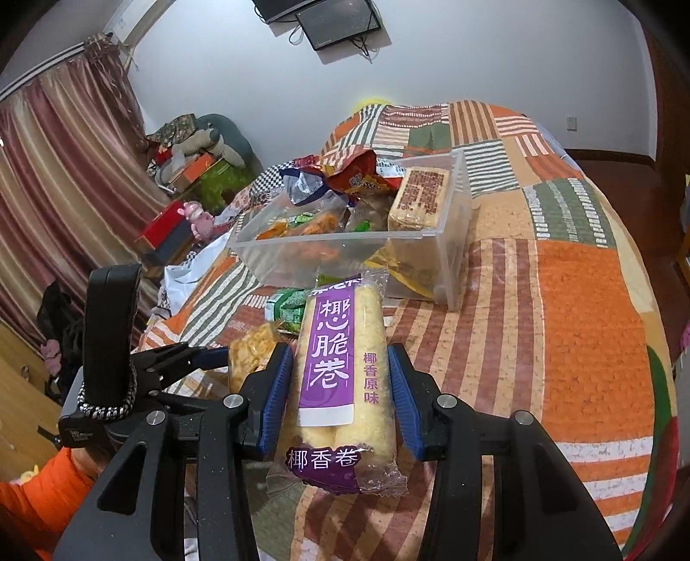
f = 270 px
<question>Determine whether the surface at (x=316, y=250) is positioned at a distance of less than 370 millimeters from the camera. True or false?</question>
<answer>true</answer>
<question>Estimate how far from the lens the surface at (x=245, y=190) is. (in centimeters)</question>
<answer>Around 121.5 centimeters.</answer>
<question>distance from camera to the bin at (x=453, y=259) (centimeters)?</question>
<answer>About 18.7 centimeters.</answer>
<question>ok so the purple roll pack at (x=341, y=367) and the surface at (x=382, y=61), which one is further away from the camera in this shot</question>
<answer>That's the surface at (x=382, y=61).</answer>
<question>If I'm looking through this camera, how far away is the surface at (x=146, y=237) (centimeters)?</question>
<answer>I'd estimate 95.6 centimeters.</answer>
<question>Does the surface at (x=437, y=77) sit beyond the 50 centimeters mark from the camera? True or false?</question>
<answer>true</answer>
